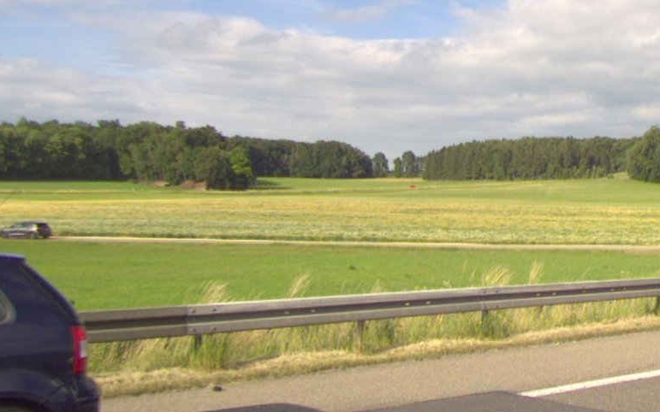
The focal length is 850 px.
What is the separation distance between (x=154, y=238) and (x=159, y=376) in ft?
239

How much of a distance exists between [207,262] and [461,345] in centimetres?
4490

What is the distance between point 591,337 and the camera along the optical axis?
37.9 ft

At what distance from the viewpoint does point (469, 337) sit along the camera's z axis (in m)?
11.1

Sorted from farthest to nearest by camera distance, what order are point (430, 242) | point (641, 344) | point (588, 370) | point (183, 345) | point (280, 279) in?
point (430, 242) > point (280, 279) > point (641, 344) > point (183, 345) > point (588, 370)

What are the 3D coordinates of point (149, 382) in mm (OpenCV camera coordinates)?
(-1662, 1629, 8634)

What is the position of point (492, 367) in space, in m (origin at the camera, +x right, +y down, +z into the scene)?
(1.77, 1.70, 9.10)

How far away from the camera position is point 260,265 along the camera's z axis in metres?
51.8

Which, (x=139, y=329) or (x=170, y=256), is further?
(x=170, y=256)

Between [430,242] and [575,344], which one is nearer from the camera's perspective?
[575,344]

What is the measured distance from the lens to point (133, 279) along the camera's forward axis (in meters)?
42.4

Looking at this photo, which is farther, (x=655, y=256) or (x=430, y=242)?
(x=430, y=242)

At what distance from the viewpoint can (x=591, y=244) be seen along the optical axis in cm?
6306

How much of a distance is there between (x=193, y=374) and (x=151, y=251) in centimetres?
5874

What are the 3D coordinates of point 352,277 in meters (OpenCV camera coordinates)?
(1.16, 3.31, 41.50)

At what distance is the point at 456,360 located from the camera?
987 cm

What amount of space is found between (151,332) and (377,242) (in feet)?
198

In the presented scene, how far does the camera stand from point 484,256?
57498mm

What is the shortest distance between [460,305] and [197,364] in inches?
139

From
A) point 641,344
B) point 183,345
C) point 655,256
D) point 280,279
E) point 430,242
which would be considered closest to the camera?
point 183,345

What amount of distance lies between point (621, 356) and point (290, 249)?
56616mm

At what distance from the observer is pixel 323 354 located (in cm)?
985

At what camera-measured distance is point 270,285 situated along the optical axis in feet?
125
